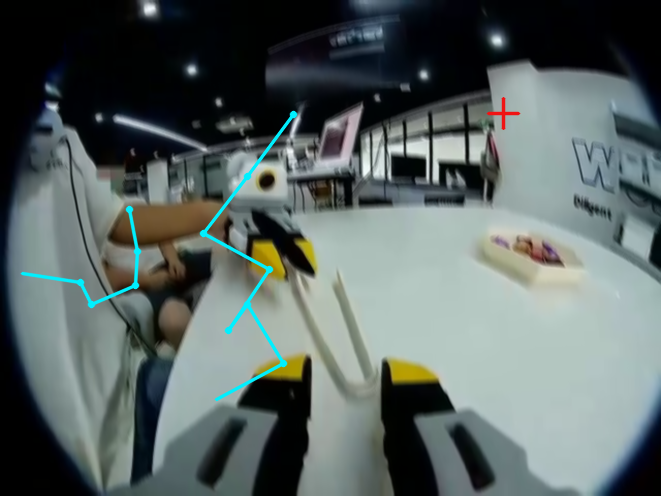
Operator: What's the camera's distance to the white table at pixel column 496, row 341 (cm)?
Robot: 14 centimeters
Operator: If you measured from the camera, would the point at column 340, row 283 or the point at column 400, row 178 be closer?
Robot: the point at column 340, row 283
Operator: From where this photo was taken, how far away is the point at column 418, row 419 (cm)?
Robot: 5 centimeters
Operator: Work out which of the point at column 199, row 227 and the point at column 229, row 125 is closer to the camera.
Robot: the point at column 199, row 227
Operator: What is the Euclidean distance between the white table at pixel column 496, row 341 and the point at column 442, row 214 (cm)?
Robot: 58 centimeters
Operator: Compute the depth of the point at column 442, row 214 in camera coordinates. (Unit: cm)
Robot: 64 centimeters
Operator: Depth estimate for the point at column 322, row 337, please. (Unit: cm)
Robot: 16 centimeters
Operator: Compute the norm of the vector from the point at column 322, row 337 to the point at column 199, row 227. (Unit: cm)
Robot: 30 centimeters
